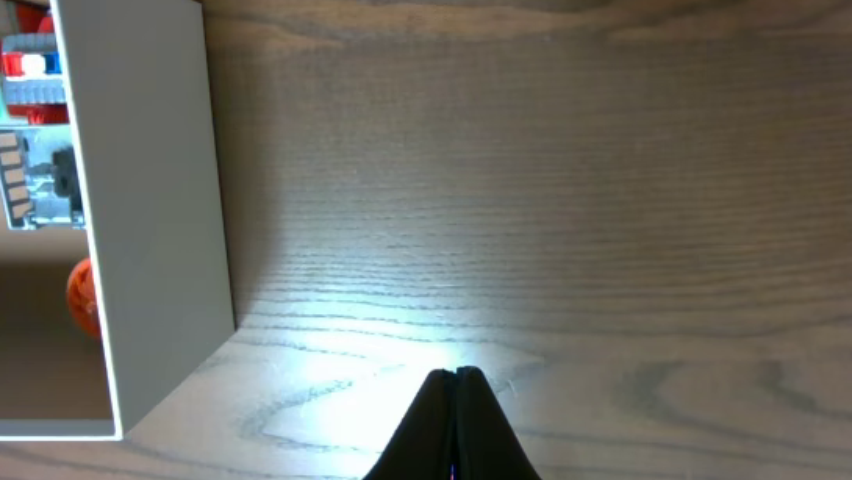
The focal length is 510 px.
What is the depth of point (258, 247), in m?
0.29
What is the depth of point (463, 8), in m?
0.26
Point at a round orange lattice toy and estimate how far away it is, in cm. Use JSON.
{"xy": [83, 304], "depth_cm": 29.0}
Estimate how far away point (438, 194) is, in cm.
28.1
